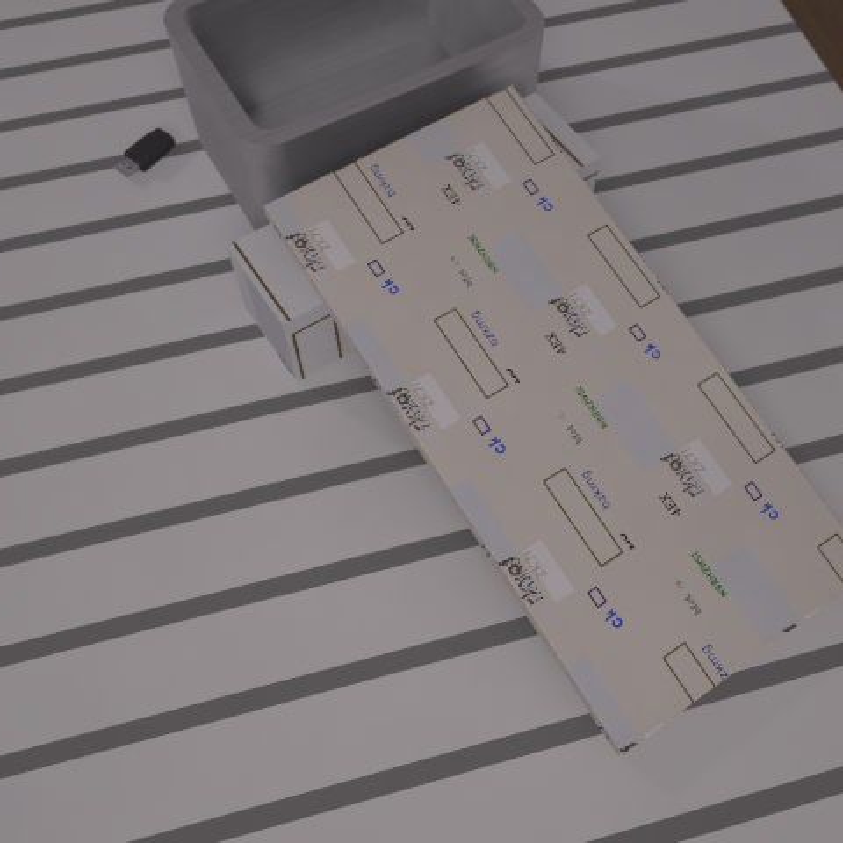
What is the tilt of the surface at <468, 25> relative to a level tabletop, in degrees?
90 degrees

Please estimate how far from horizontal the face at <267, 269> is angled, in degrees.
0 degrees

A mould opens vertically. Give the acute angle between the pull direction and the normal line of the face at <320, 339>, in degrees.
90 degrees

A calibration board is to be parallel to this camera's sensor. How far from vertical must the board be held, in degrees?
62 degrees

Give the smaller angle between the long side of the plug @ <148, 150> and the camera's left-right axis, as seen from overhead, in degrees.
51 degrees

